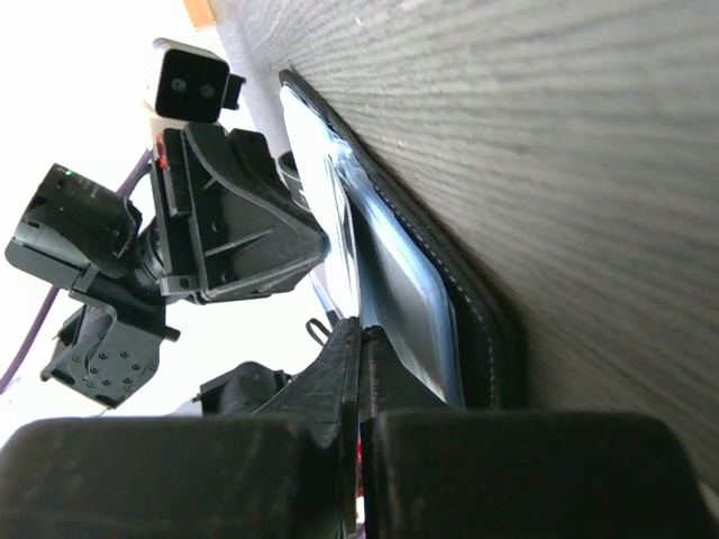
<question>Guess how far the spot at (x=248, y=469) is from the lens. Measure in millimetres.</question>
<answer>Roughly 32 millimetres.</answer>
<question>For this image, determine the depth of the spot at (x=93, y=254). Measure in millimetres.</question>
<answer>Roughly 315 millimetres.</answer>
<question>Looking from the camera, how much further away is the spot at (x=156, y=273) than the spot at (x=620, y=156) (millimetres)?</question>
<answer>Roughly 274 millimetres.</answer>
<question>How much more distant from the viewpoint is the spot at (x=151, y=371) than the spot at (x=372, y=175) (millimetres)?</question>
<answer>Roughly 228 millimetres.</answer>
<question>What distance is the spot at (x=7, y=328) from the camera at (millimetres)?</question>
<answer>Roughly 635 millimetres.</answer>
